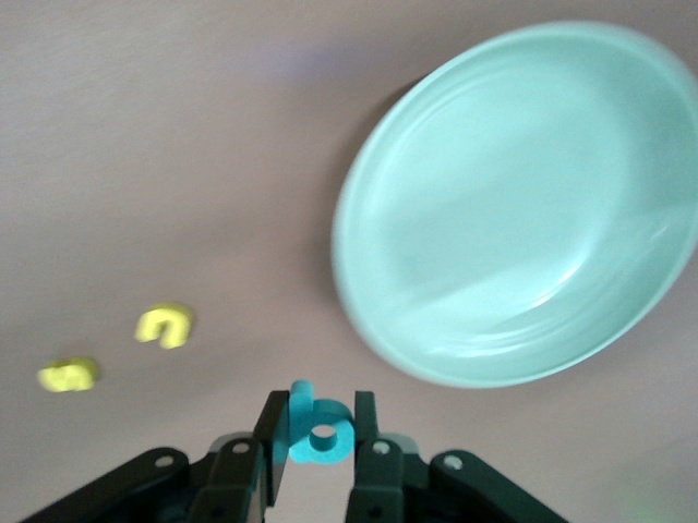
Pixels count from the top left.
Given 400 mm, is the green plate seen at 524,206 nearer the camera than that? yes
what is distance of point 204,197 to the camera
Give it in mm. I'd say 219 mm.
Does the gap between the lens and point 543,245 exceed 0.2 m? yes
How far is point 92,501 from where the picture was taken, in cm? About 9.5 cm.
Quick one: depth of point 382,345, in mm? 242 mm from the camera.
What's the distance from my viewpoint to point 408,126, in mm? Around 202 mm.
